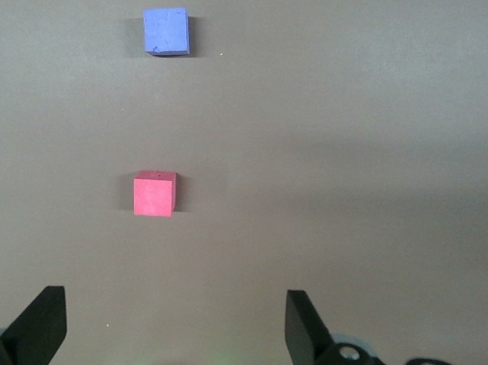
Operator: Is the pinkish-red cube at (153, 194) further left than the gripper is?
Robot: yes
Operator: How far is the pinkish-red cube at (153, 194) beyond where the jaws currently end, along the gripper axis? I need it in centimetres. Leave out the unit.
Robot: 42.0
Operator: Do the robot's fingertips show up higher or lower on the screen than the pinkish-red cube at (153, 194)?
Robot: lower
